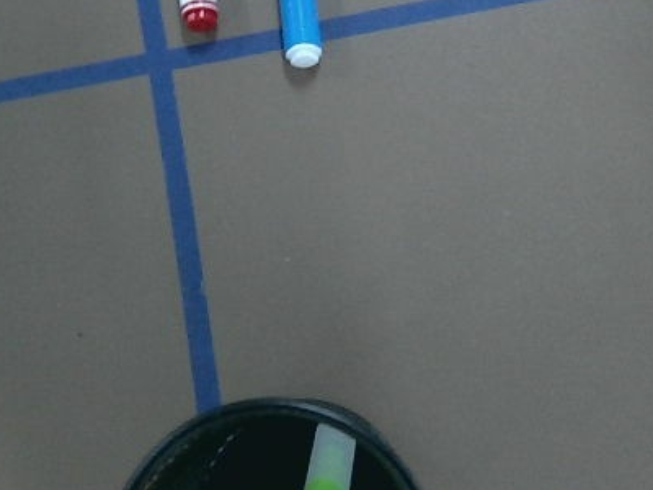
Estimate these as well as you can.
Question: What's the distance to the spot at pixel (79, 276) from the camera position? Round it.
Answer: 0.32m from the camera.

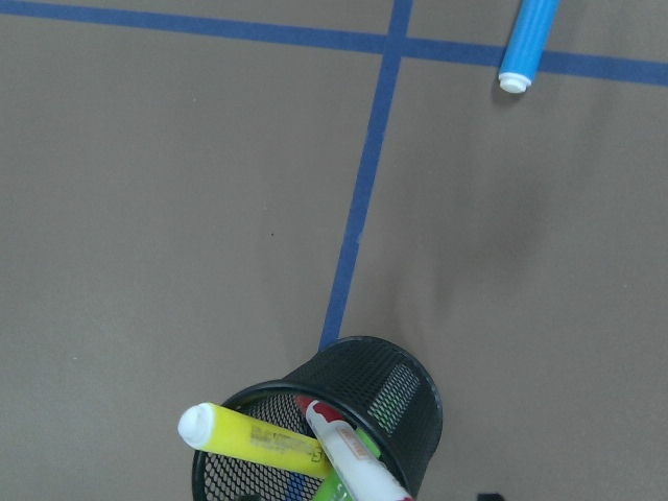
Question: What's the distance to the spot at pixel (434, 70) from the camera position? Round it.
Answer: 0.25m from the camera.

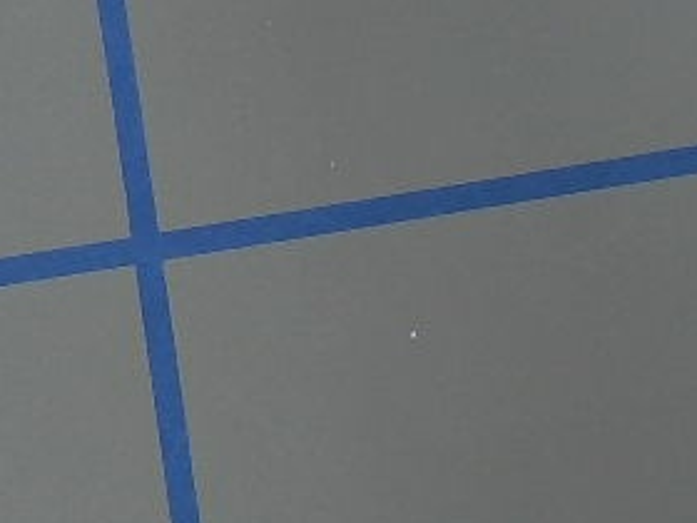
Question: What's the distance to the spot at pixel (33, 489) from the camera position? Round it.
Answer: 0.41m from the camera.

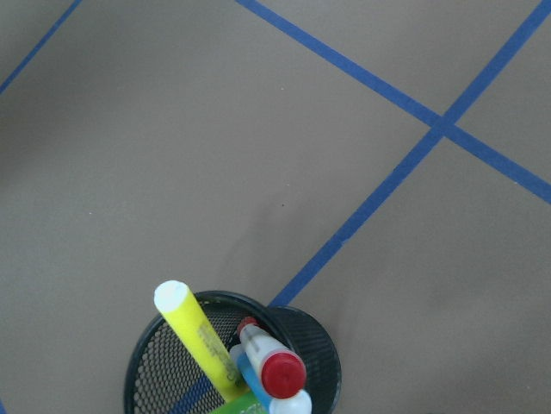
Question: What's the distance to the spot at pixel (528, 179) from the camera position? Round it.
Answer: 0.24m from the camera.

